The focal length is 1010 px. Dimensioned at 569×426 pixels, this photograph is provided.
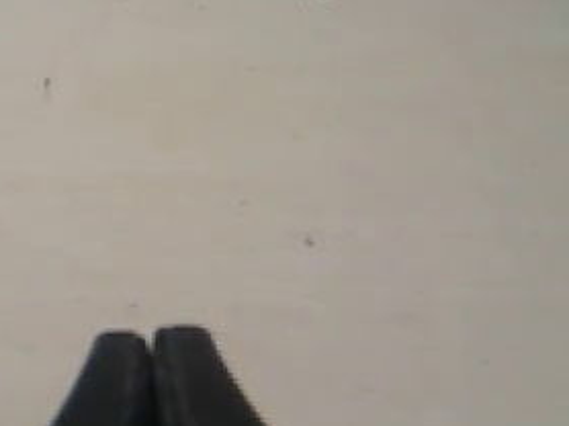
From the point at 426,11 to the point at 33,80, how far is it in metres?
0.227

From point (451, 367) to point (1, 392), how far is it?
15.6 cm

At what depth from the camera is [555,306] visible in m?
0.394

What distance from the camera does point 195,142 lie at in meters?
0.469

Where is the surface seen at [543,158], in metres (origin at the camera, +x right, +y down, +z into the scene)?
(0.113, -0.025, 0.470)

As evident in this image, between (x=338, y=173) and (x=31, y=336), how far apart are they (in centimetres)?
15.9

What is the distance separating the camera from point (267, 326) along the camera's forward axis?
0.377m

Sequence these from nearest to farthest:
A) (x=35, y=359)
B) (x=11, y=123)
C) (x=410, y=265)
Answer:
(x=35, y=359), (x=410, y=265), (x=11, y=123)

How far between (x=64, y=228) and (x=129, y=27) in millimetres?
182

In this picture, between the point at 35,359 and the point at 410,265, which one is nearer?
the point at 35,359

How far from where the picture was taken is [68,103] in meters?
0.493

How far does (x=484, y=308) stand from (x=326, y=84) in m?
0.167

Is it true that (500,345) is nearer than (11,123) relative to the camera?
Yes

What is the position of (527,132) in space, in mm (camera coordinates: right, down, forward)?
(111, -38, 487)

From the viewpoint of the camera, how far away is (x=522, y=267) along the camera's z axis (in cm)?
41.1

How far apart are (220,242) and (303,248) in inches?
1.33

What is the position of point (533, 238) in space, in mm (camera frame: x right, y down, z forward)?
(98, 9, 425)

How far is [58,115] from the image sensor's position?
48.4 centimetres

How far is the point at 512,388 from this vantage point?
361 millimetres

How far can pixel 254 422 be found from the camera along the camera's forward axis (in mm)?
95

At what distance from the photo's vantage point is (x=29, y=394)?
345 millimetres

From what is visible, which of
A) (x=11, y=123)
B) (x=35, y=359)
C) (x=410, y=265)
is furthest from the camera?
(x=11, y=123)

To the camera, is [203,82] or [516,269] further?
[203,82]
